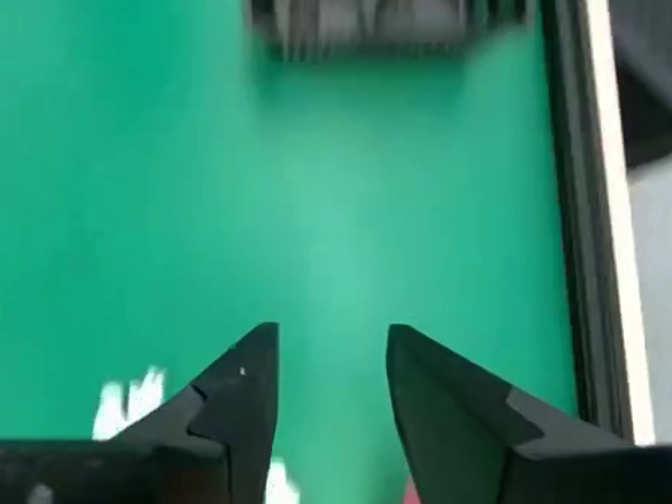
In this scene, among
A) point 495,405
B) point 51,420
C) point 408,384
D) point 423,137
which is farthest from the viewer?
point 423,137

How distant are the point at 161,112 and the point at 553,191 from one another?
28.6 centimetres

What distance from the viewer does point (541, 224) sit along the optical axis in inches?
14.18

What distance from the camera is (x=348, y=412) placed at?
0.33 m

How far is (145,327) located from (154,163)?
0.12 metres

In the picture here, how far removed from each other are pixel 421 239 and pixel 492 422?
29.0cm

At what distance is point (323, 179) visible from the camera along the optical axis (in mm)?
349

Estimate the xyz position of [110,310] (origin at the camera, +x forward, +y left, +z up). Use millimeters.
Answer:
(318, 154, -40)

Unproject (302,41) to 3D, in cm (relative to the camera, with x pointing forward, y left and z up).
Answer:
(32.0, 2.2, 13.7)

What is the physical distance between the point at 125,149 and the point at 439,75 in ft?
0.77

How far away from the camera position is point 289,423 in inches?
12.69

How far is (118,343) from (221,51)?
0.22 metres

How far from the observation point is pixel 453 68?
1.216 feet

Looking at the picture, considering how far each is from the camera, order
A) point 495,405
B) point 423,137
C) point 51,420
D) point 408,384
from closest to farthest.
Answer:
point 495,405 < point 408,384 < point 51,420 < point 423,137

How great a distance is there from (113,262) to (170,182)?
0.07m

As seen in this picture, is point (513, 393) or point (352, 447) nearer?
point (513, 393)

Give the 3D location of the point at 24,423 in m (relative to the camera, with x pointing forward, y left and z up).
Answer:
(0.301, 0.206, -0.114)

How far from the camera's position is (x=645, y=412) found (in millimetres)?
338

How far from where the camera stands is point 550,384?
0.34 metres

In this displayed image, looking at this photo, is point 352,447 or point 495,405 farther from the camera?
point 352,447

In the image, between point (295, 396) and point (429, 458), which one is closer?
point (429, 458)

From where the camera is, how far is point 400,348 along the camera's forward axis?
95 millimetres

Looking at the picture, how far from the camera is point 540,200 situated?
0.36 metres
